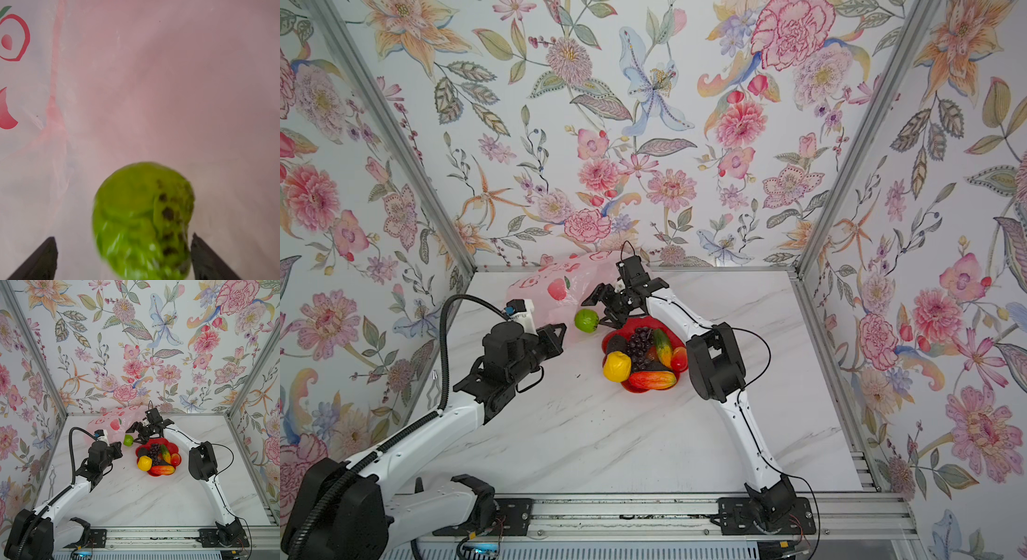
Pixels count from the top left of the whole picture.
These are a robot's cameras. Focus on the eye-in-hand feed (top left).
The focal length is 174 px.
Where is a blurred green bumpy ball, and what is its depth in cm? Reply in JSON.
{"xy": [142, 226], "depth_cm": 9.0}
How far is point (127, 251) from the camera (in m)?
0.09
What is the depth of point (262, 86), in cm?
10.5
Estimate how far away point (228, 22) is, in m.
0.11
